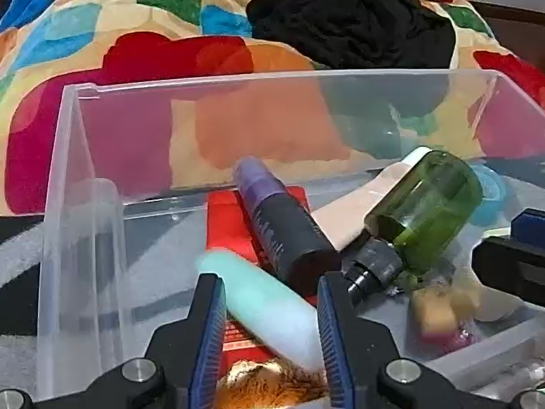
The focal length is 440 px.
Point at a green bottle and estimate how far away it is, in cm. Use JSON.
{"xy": [426, 208], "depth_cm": 19.8}
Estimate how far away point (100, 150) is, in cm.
21.1
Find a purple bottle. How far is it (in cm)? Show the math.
Pixel: (282, 229)
Opposite edges: (257, 242), (305, 207)
Apparent span = √((305 - 257)² + (242 - 207)²) = 59 px
Actual span ≈ 2.6 cm
Distance = focal length × actual span / apparent span = 440 × 2.6 / 59 = 19.4 cm
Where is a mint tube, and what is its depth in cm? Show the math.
Pixel: (268, 301)
Opposite edges: (247, 331), (284, 283)
Apparent span = √((284 - 247)² + (331 - 283)²) = 61 px
Actual span ≈ 2.2 cm
Distance = focal length × actual span / apparent span = 440 × 2.2 / 61 = 15.9 cm
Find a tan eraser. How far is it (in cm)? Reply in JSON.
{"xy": [440, 304], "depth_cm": 18.9}
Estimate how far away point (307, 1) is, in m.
0.621
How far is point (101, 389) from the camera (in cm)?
7.0
